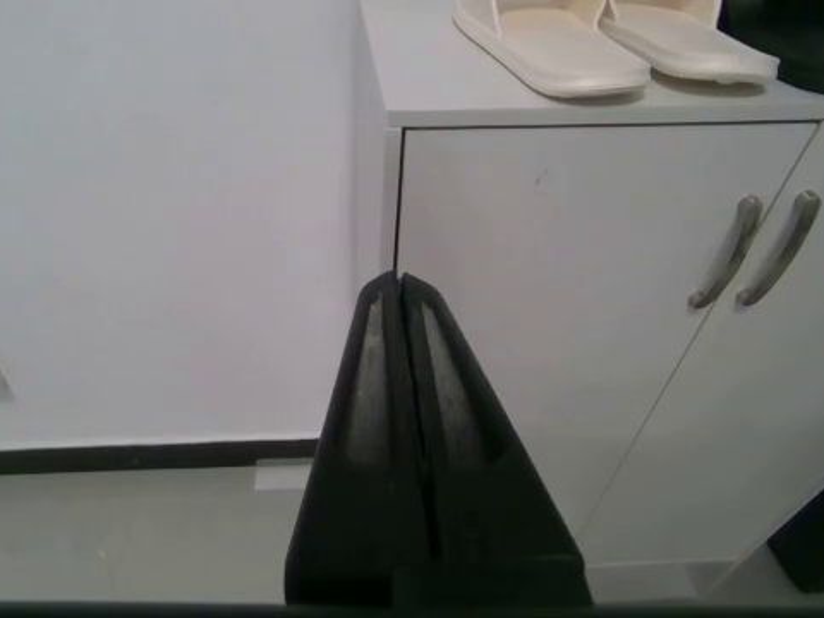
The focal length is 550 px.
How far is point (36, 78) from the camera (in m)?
0.50
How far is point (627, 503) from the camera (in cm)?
56.8
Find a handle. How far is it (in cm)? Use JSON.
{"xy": [751, 208], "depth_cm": 32.5}
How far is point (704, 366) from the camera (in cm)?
43.3
